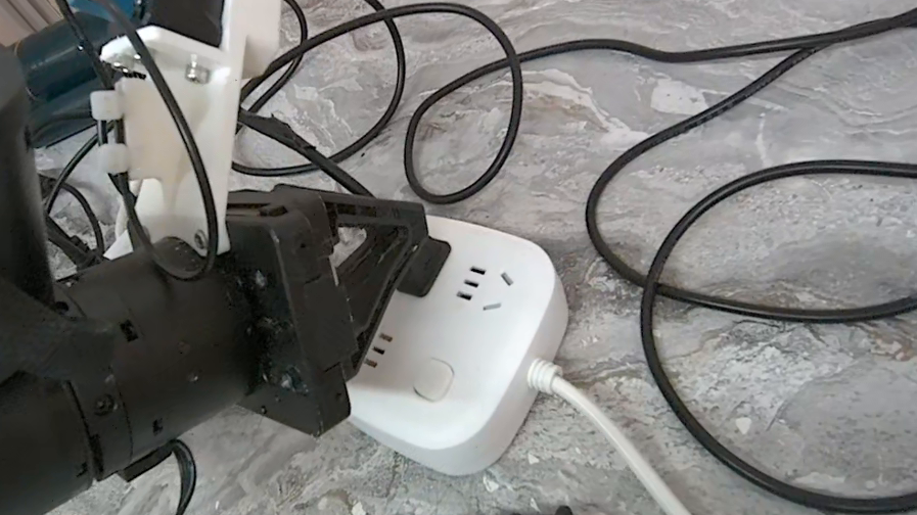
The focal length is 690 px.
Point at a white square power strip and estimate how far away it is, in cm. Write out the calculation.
Pixel: (443, 395)
Edge pixels: (410, 456), (515, 236)
Size in the image = √((515 − 410)² + (456 − 236)²) = 244 px
Real size ≈ 9.8 cm
Depth = focal length × real size / size in the image = 690 × 9.8 / 244 = 27.7 cm
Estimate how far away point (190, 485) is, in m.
0.32
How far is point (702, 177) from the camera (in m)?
0.32
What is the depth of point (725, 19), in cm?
36.2
